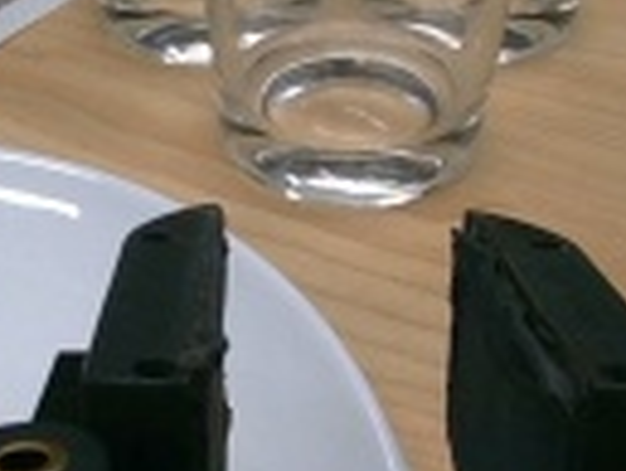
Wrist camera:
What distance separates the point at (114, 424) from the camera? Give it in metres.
That's 0.07 m.
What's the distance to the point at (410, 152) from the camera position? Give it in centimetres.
23 cm or so.
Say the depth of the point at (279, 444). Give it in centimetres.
About 17 cm.
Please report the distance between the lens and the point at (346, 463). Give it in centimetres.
16 cm, roughly.
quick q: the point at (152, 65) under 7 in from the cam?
Nope
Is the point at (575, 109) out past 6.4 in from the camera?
Yep
